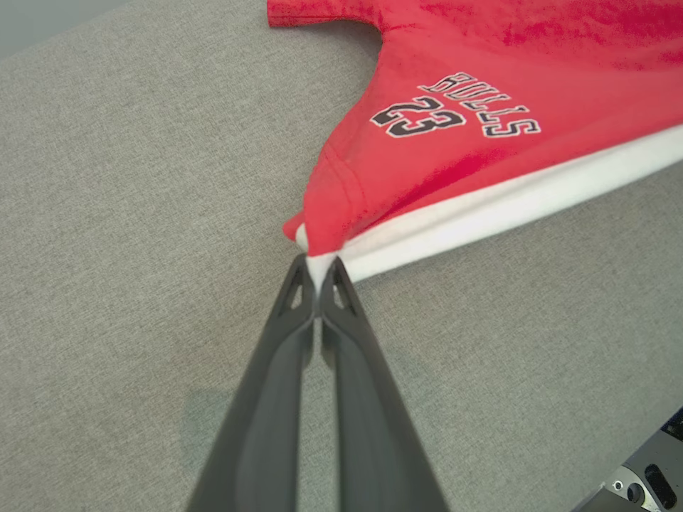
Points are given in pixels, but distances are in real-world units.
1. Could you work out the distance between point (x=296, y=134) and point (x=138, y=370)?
Around 0.182m, point to point.
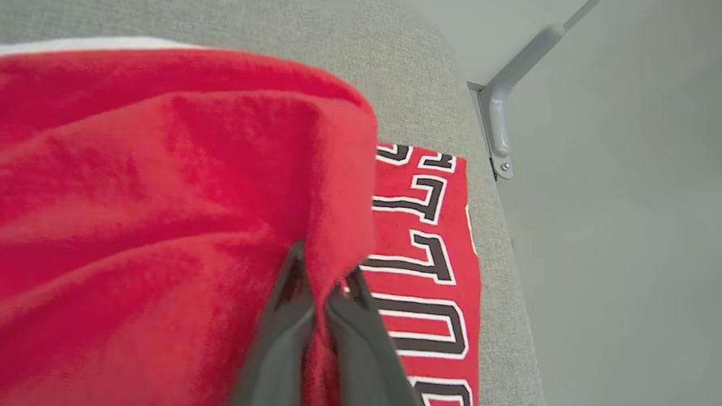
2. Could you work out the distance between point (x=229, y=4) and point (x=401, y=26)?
Around 0.153m, point to point.
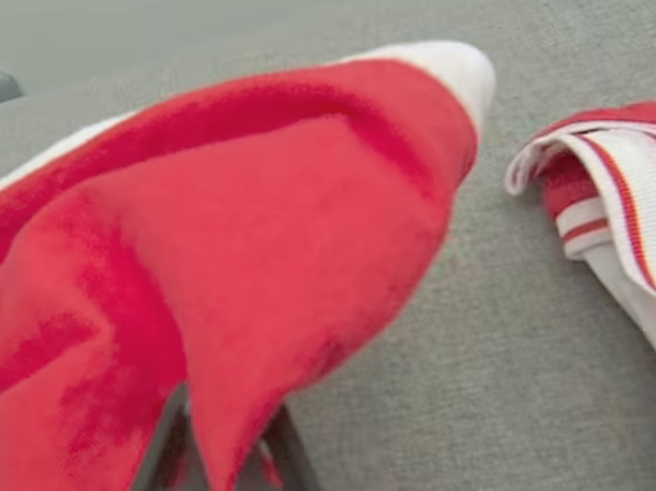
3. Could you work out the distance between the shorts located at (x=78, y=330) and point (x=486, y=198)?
Around 0.174m, point to point.
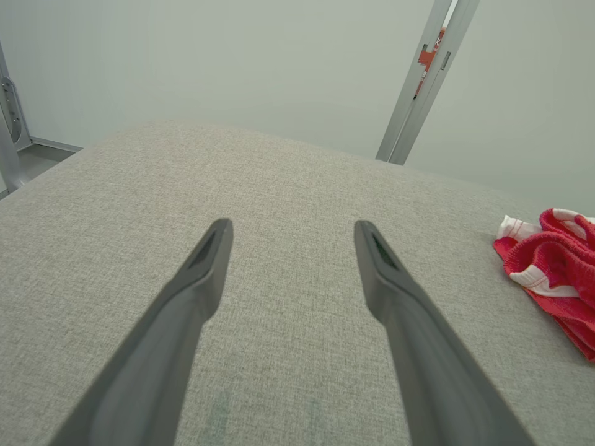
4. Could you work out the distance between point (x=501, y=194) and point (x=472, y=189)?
Around 0.053m, point to point.
